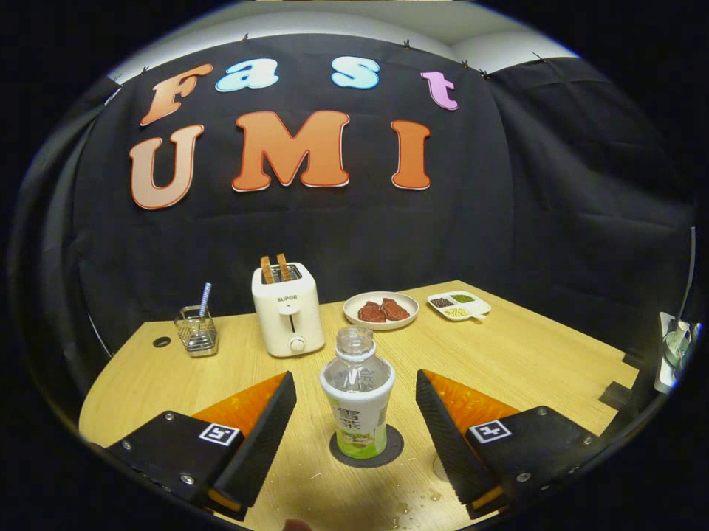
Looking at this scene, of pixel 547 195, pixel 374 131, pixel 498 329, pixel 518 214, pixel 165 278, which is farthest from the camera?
pixel 518 214

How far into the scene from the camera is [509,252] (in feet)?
3.419

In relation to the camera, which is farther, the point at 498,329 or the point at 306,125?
the point at 306,125

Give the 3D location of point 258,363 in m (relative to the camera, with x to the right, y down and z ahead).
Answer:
(-0.178, 0.205, 0.387)

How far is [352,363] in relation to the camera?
0.488ft

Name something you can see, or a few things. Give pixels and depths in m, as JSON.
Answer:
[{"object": "dark coaster", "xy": [391, 450], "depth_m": 0.205}, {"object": "bottle", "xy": [357, 394], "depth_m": 0.140}, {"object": "toaster", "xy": [286, 310], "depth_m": 0.382}, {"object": "table", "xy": [526, 354], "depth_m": 0.374}]

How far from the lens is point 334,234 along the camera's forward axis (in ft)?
2.416

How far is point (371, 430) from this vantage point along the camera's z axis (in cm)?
16.3

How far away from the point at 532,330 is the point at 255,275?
67.9 cm

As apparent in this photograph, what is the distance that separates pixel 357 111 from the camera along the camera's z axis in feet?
2.193

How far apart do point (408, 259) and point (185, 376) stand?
0.779m

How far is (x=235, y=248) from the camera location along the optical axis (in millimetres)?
642

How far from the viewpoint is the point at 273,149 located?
0.612m

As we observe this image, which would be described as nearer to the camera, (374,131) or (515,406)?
(515,406)

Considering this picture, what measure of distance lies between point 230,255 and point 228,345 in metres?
0.317

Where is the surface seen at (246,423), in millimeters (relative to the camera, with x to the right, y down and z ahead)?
(-49, 80, 77)

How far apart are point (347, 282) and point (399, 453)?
24.42 inches

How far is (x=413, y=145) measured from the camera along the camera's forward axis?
30.19 inches
